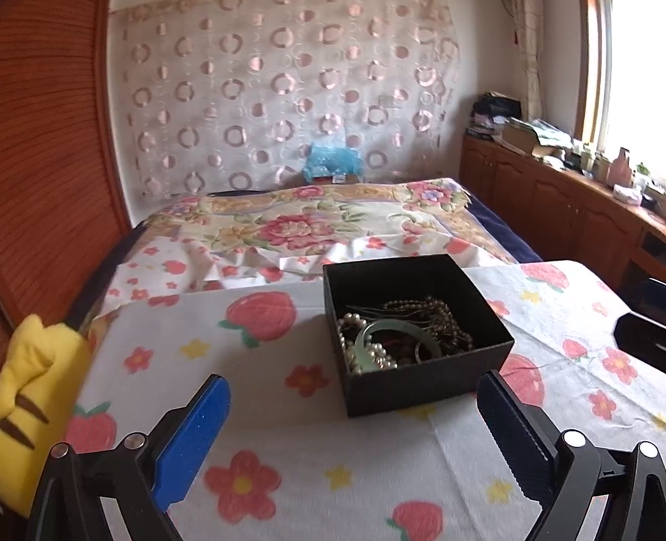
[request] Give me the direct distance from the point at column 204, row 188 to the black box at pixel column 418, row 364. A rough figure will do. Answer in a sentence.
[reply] It's about 210 cm.
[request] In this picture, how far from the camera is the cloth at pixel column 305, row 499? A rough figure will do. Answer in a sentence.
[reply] That's 16 cm.
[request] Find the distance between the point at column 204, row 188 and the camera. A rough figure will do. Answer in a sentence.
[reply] It's roughly 196 cm from the lens.
